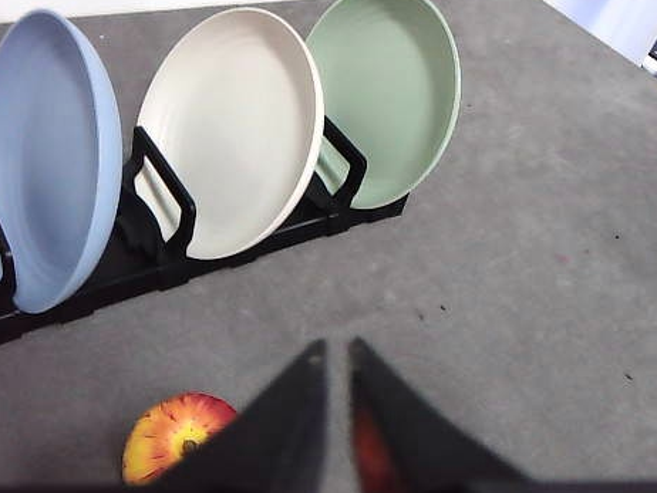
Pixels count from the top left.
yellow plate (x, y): (233, 128)
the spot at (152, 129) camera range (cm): 55.3
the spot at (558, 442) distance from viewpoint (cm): 48.8
